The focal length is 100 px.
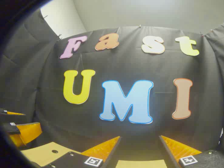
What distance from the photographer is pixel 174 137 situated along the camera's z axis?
44.4 cm

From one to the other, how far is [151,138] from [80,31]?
240.2 centimetres

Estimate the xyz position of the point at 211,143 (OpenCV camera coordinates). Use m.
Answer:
(0.685, 0.511, 0.285)

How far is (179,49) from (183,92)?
1.445 feet

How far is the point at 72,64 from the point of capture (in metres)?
0.815

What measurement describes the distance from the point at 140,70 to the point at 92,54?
0.454 meters

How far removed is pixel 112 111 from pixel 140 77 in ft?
1.044

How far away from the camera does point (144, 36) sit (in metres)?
0.811

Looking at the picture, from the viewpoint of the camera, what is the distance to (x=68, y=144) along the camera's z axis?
58.9 cm

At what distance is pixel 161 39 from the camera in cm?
73.5

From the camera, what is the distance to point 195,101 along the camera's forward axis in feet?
1.527

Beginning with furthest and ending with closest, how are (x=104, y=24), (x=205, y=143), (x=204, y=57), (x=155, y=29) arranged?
(x=104, y=24), (x=155, y=29), (x=204, y=57), (x=205, y=143)

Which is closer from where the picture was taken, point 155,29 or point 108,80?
point 108,80

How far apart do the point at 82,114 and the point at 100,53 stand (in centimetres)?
56.3

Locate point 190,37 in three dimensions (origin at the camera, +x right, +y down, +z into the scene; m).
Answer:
(0.766, -0.620, 0.683)

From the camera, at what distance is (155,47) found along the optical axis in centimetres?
69.3

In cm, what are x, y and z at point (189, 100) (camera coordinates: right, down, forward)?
(50.6, 11.8, 48.5)

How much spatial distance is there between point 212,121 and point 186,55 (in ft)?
2.104

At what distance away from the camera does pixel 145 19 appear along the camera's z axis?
4.790ft

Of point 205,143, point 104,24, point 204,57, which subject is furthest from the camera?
point 104,24

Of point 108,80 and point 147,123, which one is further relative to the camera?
point 108,80

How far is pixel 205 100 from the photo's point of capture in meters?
0.429
